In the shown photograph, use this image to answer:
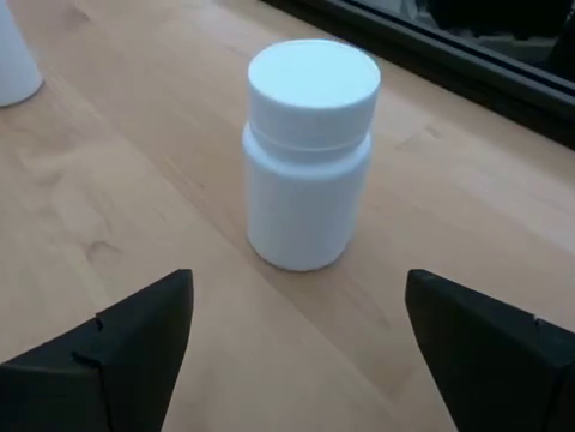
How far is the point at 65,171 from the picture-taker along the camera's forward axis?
176 mm

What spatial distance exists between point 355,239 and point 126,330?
4.21 inches

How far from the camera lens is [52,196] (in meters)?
0.17

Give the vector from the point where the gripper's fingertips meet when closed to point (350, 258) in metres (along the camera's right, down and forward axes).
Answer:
(0.021, -0.003, 0.043)

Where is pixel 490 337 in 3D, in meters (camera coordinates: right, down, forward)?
(0.038, 0.023, 0.074)

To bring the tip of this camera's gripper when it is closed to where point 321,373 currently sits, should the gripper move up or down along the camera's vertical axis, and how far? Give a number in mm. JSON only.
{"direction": "down", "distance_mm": 30}

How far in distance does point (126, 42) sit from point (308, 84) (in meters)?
0.21

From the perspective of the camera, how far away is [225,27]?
0.28 meters

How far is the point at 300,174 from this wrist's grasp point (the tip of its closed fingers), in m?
0.03

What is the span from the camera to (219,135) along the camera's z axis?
0.646 feet

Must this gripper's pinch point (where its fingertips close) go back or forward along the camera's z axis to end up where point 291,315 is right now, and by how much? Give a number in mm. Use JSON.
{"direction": "forward", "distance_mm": 26}

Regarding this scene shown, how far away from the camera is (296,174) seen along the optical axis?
110 millimetres

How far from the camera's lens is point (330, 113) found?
0.10m

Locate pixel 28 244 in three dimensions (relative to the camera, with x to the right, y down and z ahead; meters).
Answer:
(-0.104, 0.011, 0.149)

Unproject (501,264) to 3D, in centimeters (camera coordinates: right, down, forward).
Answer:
(8.1, 1.9, 15.3)

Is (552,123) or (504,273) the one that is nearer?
(504,273)

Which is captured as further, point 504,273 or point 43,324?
point 504,273

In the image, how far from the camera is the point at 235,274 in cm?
14.5

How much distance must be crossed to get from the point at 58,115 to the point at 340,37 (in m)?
0.19

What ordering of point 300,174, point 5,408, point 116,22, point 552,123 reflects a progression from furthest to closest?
point 116,22, point 552,123, point 300,174, point 5,408

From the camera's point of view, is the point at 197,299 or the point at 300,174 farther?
the point at 197,299

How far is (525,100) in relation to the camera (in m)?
0.20

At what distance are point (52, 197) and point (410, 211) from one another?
15.6 centimetres

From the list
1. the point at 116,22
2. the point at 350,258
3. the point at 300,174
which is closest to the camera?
the point at 300,174

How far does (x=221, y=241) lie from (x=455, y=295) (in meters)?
0.09

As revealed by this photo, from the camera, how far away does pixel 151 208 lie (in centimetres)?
16.4

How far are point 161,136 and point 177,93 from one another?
0.04 m
